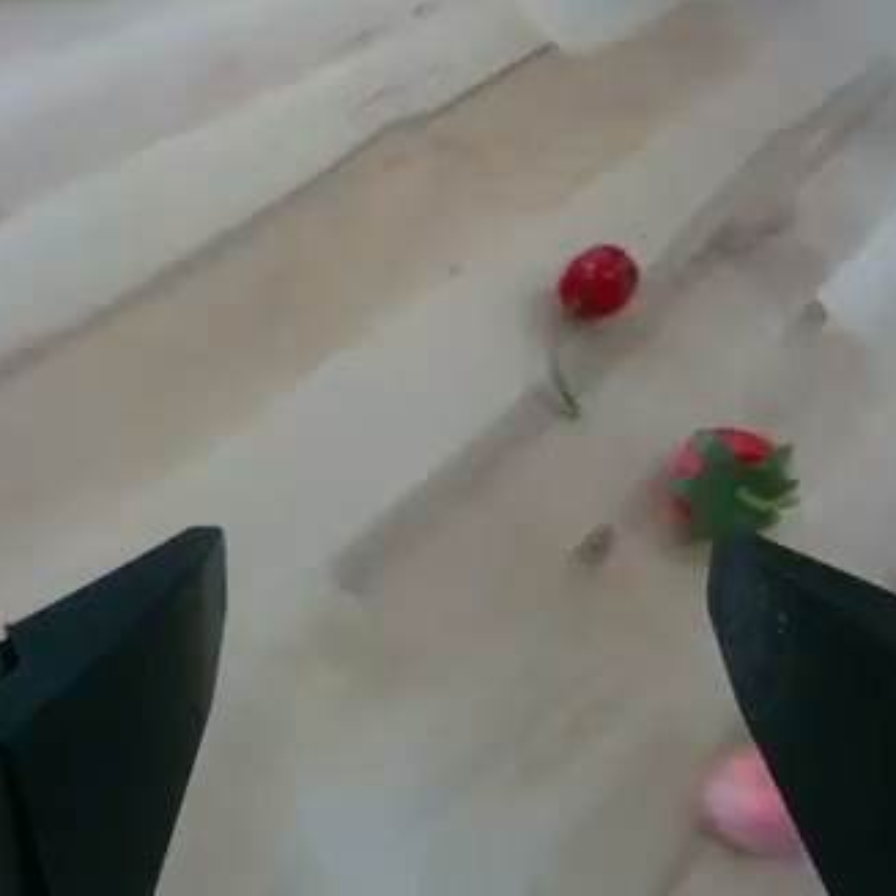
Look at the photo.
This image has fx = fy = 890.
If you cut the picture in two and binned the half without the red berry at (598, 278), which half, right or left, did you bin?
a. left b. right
a
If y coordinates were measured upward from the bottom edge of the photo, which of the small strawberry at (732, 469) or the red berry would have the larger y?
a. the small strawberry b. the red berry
b
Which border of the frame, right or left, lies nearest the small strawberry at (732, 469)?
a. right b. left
a
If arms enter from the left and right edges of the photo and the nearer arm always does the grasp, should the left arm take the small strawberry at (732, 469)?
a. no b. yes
a
